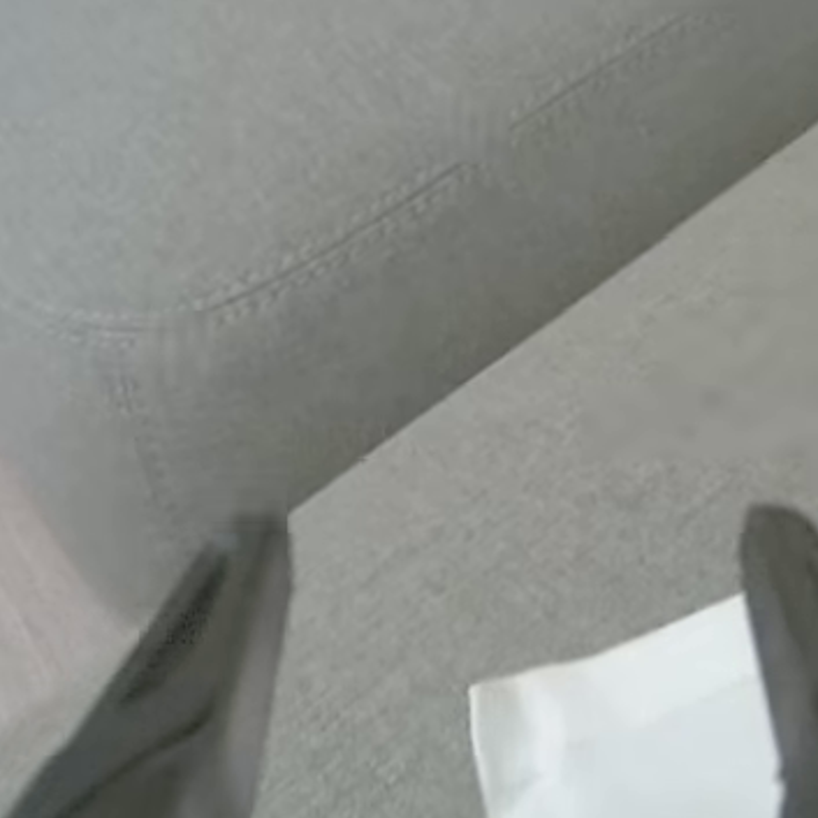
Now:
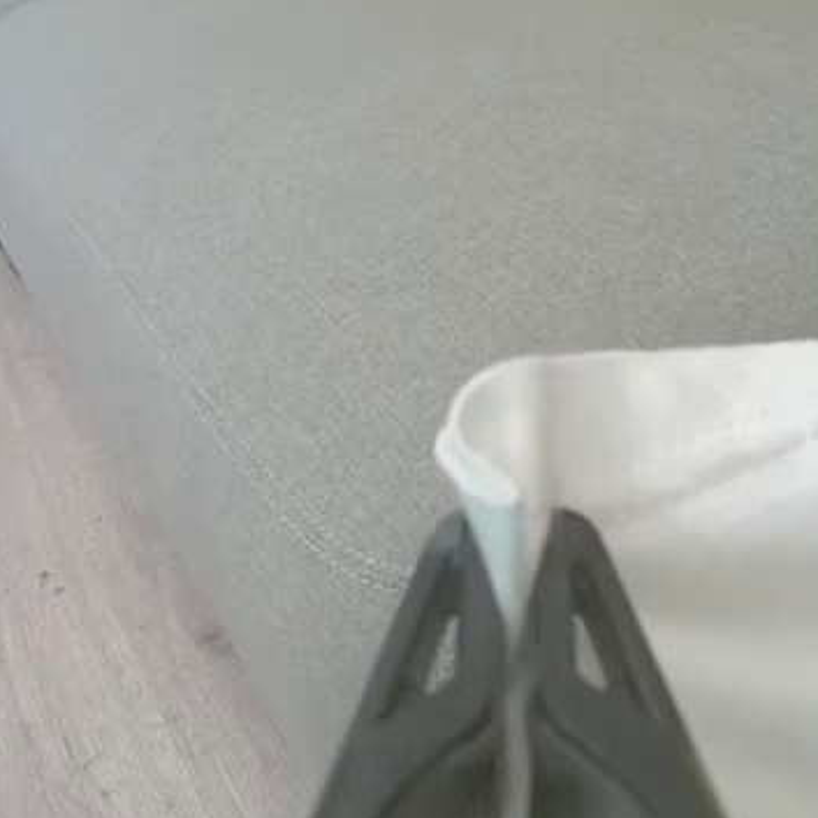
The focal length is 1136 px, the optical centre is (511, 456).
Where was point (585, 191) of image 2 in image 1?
out of view
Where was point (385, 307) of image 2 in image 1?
[76, 8]
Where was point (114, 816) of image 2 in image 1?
out of view
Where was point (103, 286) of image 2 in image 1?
out of view
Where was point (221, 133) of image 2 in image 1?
out of view
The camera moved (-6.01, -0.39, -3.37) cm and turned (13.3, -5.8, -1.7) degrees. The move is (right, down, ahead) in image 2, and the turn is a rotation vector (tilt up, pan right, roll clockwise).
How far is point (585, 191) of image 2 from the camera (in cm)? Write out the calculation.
Same point in image 1: out of view, so can't triangulate
Depth by eye: about 52.0 cm
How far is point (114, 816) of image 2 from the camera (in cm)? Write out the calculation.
Same point in image 1: out of view, so can't triangulate
Depth by eye: about 76.9 cm
